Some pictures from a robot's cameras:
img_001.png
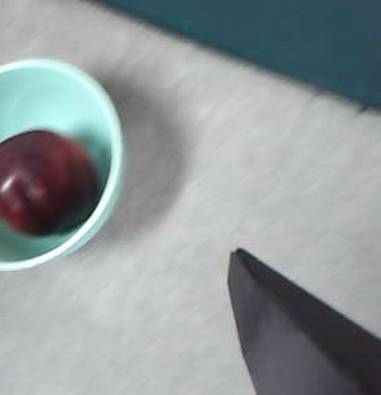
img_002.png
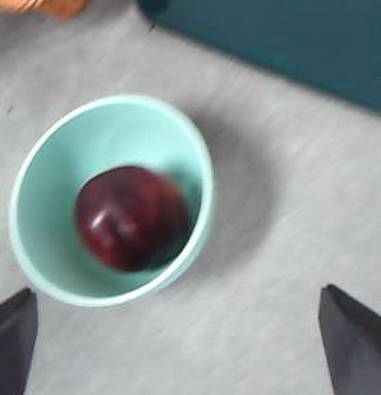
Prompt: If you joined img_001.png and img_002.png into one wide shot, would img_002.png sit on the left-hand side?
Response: yes

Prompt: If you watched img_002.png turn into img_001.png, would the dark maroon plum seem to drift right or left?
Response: left

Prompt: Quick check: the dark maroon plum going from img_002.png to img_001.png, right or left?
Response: left

